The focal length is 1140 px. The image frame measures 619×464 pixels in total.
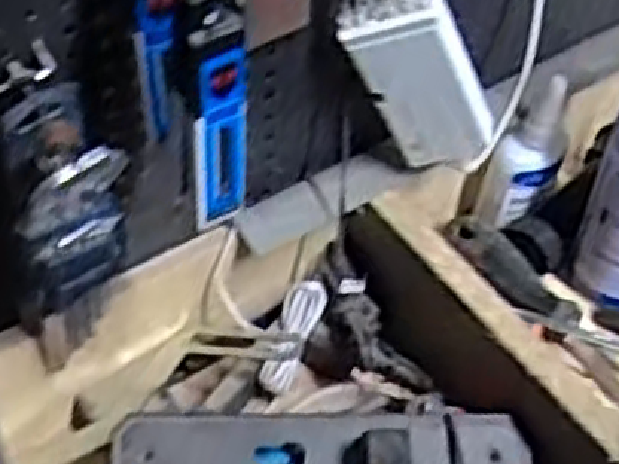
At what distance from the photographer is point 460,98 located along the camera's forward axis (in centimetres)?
65.3

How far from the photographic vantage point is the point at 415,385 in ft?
2.389

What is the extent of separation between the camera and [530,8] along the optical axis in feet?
2.382

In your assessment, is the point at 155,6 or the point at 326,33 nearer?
the point at 155,6

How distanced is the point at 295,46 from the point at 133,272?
161 millimetres

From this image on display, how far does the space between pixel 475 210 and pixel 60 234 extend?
36.1 centimetres

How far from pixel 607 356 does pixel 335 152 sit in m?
0.222

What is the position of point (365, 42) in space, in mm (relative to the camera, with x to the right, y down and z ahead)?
(29, -100, 607)

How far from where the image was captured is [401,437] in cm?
61.7

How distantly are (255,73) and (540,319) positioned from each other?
0.258 meters

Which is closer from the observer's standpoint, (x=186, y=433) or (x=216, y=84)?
(x=216, y=84)

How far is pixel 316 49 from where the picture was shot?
24.06 inches

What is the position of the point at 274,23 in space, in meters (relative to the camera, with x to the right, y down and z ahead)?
(-0.020, -0.117, 0.644)

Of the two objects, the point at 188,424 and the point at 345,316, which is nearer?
the point at 188,424

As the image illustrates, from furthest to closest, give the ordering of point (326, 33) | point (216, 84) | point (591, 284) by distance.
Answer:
point (591, 284)
point (326, 33)
point (216, 84)

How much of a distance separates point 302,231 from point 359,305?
6.5 cm

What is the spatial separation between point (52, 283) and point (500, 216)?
0.352 m

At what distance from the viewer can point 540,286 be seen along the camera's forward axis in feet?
2.616

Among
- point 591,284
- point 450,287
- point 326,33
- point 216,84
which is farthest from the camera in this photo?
point 591,284

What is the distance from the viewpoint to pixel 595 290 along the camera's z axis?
789 mm

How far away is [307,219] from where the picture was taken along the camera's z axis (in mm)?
691

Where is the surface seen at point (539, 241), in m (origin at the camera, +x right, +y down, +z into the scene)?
(0.156, 0.007, 0.786)

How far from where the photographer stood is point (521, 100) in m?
0.753
